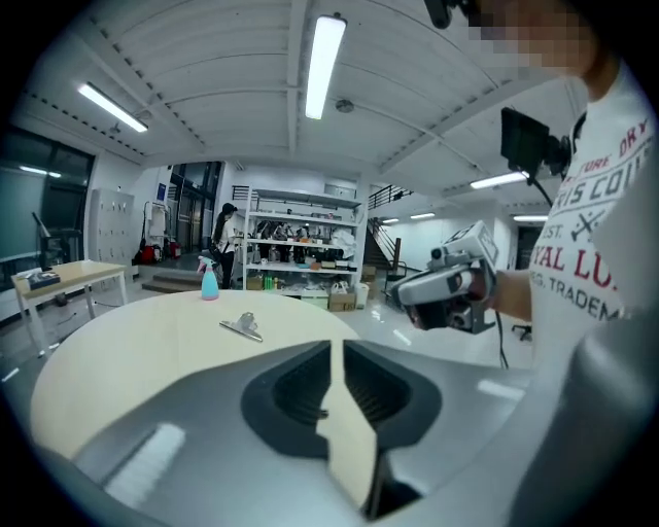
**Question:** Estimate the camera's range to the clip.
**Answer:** Approximately 0.42 m

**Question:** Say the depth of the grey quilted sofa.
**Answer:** Not in view

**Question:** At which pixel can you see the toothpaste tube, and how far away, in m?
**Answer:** Not in this picture

